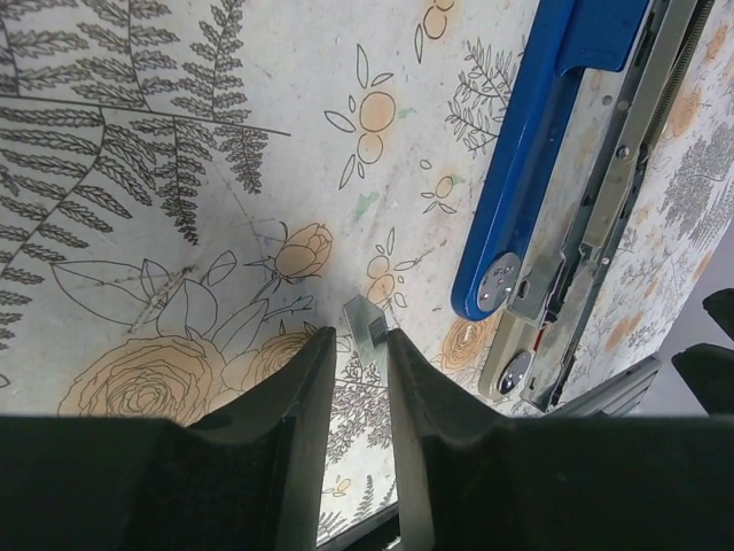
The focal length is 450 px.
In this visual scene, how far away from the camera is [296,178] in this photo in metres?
0.12

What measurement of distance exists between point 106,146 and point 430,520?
0.09 m

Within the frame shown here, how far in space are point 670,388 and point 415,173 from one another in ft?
2.25

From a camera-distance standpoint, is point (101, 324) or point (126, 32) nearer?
point (126, 32)

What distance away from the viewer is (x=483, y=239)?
17.6 cm

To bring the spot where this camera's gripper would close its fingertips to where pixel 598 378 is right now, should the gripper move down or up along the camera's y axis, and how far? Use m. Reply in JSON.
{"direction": "down", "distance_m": 0.076}

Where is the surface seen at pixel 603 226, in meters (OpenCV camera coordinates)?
(0.103, -0.024, 0.194)

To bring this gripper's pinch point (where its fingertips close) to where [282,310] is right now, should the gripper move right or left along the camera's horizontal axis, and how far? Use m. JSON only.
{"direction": "left", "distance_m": 0.022}

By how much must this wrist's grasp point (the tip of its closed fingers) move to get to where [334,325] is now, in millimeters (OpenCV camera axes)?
(-8, -4, 1)

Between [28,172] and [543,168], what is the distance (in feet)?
0.50

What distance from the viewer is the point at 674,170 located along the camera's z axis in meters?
0.31

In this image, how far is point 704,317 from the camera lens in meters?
0.60

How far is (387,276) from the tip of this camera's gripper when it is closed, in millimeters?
24

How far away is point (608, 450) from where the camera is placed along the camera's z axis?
0.108 feet

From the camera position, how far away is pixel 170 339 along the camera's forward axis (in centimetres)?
11.3

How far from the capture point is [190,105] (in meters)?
0.09

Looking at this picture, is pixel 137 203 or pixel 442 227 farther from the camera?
pixel 442 227

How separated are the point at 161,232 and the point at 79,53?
3.7cm

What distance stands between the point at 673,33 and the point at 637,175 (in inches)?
2.14

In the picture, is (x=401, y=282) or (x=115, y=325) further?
(x=401, y=282)

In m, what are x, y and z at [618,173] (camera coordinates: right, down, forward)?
(0.104, -0.045, 0.184)

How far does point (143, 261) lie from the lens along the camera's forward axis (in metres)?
0.10

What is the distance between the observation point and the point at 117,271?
97mm

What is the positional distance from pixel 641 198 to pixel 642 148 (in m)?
0.12

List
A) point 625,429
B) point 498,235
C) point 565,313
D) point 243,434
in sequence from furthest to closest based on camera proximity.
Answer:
1. point 565,313
2. point 498,235
3. point 243,434
4. point 625,429

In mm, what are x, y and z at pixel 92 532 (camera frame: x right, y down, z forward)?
(-18, 17, 29)

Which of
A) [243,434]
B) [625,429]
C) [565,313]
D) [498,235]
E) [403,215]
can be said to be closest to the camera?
[625,429]
